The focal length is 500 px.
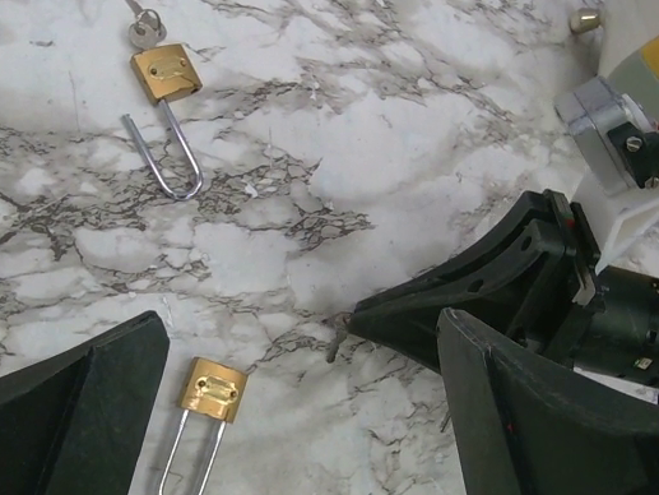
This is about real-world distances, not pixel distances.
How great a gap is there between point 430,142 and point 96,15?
242 mm

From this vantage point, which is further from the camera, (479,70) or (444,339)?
(479,70)

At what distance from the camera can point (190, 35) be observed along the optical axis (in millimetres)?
295

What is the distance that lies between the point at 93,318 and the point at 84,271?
23 millimetres

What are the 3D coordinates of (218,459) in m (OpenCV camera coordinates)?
(-0.057, 0.110, 0.254)

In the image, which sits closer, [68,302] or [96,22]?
[68,302]

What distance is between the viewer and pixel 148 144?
10.53 inches

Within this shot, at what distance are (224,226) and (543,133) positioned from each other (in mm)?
347

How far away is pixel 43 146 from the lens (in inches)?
9.38

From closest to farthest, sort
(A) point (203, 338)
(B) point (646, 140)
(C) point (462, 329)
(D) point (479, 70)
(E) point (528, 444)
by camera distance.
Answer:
(E) point (528, 444) → (C) point (462, 329) → (B) point (646, 140) → (A) point (203, 338) → (D) point (479, 70)

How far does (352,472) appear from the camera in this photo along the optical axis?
295 millimetres

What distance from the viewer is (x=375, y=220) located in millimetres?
344

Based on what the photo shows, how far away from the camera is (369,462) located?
0.302 m

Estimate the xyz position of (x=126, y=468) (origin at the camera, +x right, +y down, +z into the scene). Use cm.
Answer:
(-4.9, 5.3, 11.8)

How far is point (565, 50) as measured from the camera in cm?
54.2

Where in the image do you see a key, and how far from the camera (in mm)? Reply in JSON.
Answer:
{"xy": [139, 26], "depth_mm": 272}

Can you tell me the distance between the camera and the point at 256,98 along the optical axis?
31.1 centimetres

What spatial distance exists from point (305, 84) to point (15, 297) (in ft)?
0.700
